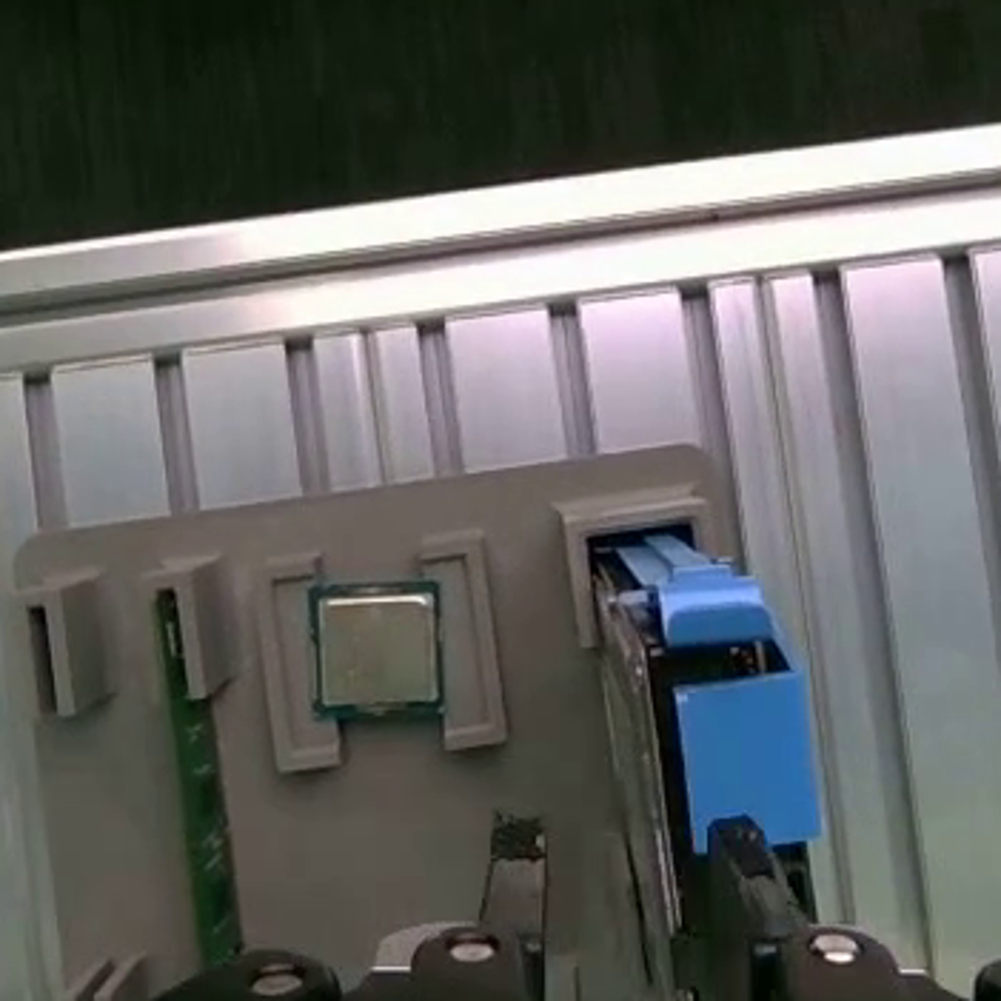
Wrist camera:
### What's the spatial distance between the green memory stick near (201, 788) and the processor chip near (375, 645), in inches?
2.4

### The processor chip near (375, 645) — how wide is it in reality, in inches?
1.4

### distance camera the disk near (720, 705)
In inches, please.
6.9

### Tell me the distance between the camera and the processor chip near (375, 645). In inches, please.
12.2

